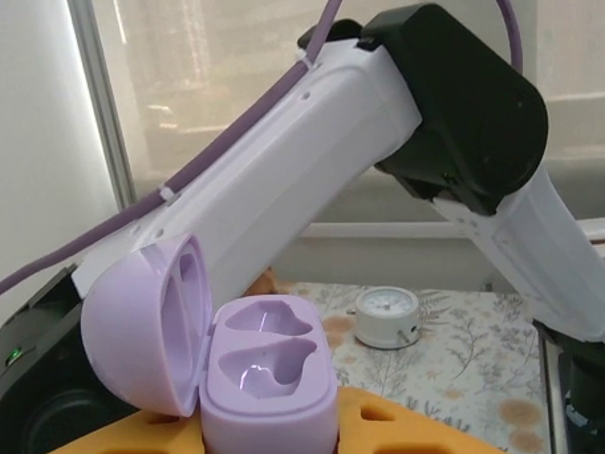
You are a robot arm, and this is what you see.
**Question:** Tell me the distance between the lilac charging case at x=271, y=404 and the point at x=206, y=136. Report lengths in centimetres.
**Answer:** 93.9 centimetres.

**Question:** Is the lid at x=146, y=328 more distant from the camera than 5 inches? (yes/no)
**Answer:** No.

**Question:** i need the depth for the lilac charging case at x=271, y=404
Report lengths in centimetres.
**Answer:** 6.9 centimetres.

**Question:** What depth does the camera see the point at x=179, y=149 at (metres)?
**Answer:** 0.998 metres.

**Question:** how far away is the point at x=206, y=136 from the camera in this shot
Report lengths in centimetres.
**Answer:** 97.1 centimetres.

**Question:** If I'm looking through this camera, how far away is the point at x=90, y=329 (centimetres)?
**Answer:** 7.2 centimetres.

